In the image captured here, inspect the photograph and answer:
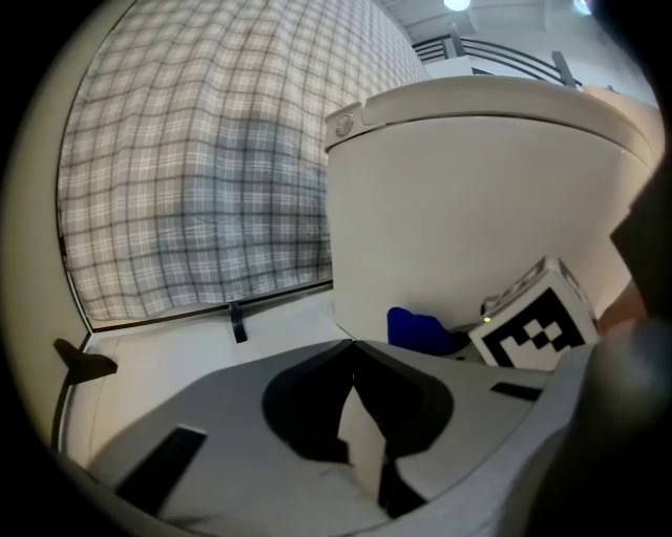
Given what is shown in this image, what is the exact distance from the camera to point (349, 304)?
1.111ft

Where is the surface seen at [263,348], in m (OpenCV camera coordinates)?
(-0.163, 0.164, 0.282)

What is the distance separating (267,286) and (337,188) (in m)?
0.29

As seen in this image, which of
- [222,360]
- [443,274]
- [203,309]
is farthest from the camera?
[203,309]

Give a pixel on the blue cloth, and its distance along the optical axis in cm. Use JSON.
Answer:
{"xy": [420, 327], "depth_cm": 17.1}

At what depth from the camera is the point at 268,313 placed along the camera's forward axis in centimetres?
38.5

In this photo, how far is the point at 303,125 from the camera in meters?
0.34

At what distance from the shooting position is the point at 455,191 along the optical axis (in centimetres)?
15.3

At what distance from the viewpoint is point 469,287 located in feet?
0.55

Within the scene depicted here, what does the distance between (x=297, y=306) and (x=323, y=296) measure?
0.10m

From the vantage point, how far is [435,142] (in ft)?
0.48

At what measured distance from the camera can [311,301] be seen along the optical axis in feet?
1.53

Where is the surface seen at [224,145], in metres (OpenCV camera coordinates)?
(-0.261, -0.272, 0.245)

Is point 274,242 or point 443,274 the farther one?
point 274,242

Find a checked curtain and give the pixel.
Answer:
(200,157)

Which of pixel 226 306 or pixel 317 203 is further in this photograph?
pixel 317 203

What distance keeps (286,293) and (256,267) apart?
0.12 metres

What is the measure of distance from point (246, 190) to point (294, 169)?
0.442 ft

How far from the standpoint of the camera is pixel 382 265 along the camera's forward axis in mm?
255

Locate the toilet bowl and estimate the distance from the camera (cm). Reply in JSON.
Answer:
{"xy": [474, 199], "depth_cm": 14.1}
